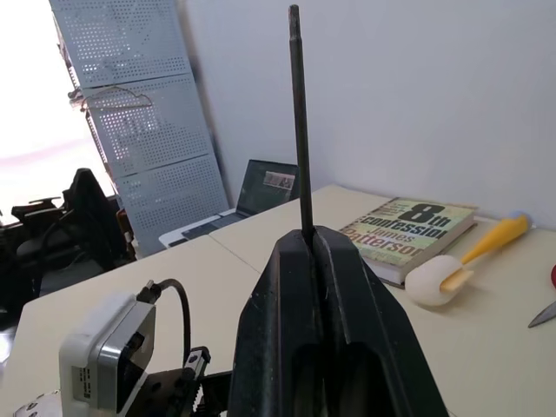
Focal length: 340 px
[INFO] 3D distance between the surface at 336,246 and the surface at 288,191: 105.8 cm.
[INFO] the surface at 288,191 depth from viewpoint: 113.6 cm.
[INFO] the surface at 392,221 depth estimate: 60.7 cm.
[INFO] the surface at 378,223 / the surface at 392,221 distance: 2.5 cm.
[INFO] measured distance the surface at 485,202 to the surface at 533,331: 30.8 cm.
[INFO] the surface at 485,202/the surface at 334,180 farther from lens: The surface at 334,180.
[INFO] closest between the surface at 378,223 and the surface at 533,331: The surface at 533,331.
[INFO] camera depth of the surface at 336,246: 8.1 cm.
